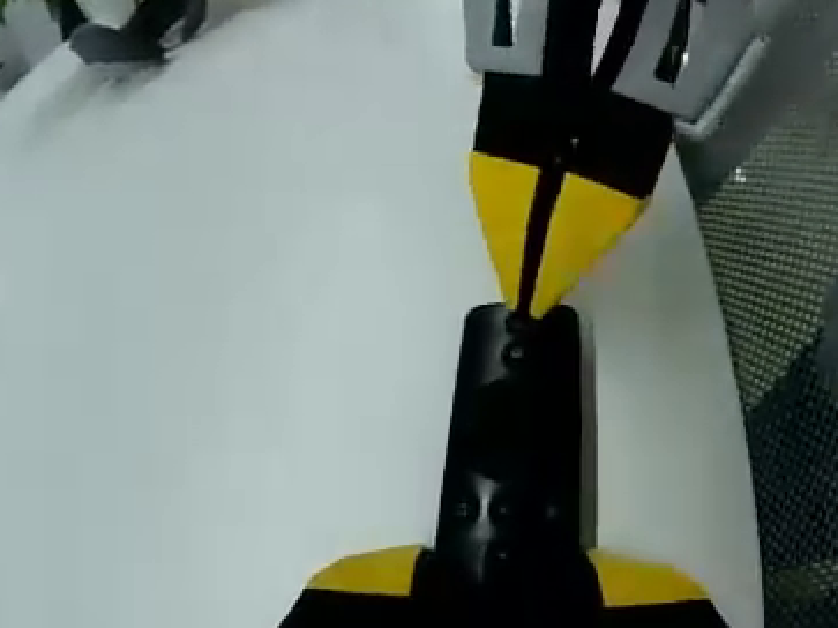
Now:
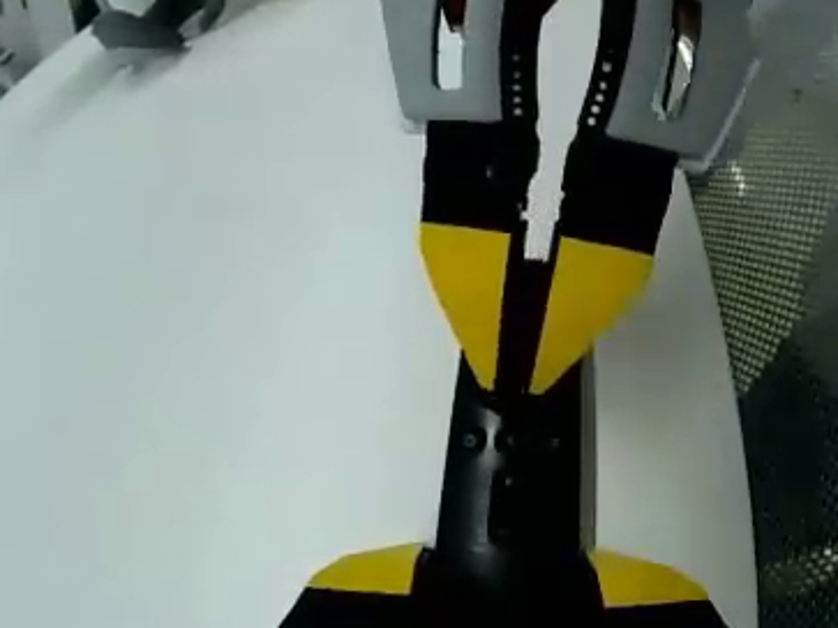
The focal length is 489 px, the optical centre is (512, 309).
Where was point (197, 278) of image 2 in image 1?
[179, 311]
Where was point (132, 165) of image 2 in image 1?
[113, 186]
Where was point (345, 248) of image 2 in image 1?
[331, 276]
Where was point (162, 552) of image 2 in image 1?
[160, 605]
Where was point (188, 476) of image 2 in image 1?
[180, 526]
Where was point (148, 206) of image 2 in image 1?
[129, 232]
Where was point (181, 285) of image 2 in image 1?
[163, 318]
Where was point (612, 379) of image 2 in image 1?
[620, 416]
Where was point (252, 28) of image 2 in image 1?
[235, 36]
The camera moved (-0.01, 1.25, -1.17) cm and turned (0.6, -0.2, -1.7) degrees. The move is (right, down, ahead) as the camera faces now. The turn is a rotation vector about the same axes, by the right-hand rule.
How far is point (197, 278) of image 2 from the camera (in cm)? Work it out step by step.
Match in image 1: (179, 311)
Lens distortion: too large to triangulate
Estimated depth ~ 18.4 cm
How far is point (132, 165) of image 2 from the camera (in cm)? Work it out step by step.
Match in image 1: (113, 186)
Lens distortion: too large to triangulate
Estimated depth ~ 24.4 cm
